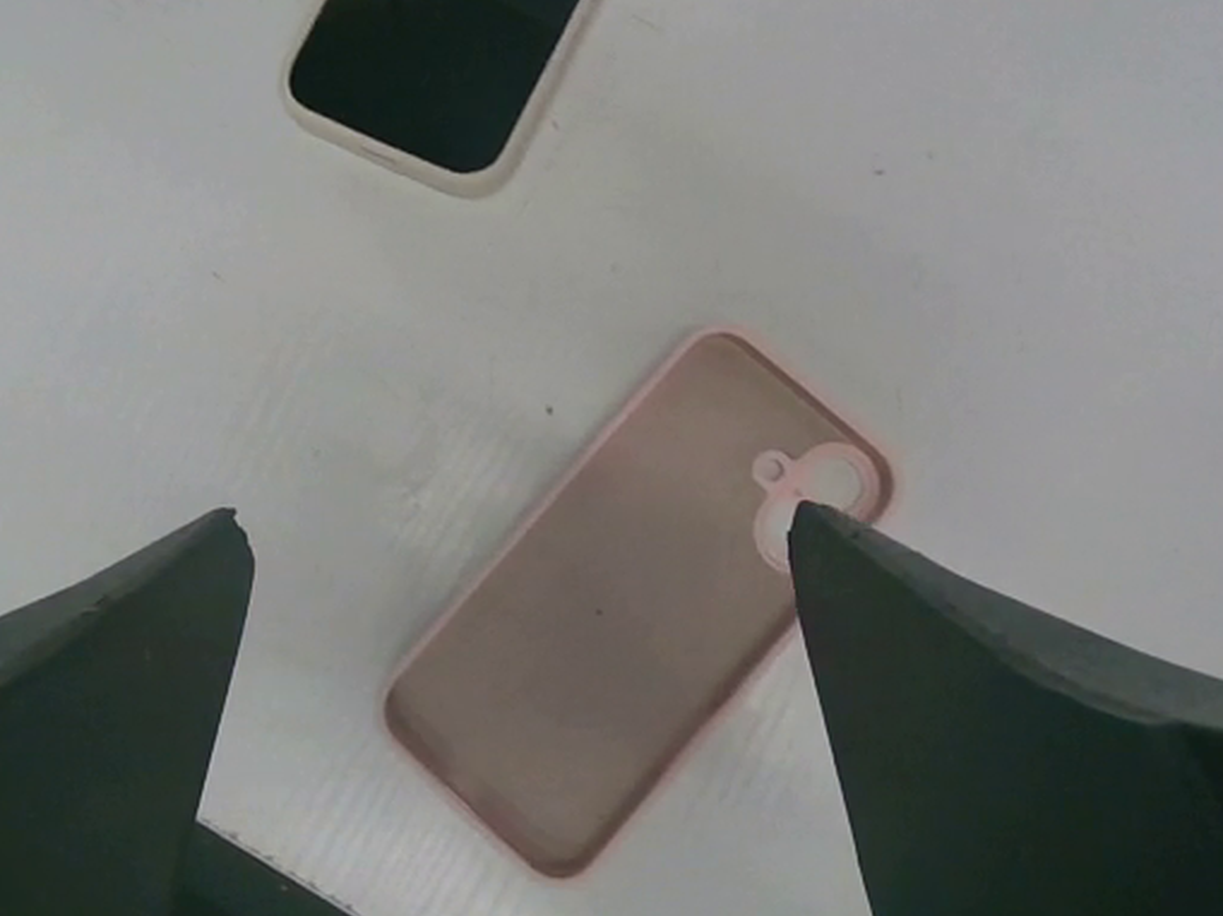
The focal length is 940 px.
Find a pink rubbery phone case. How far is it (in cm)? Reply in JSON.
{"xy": [635, 599], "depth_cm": 26.0}
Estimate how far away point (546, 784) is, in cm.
25.2
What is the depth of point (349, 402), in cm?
27.0
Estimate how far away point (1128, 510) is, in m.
0.26
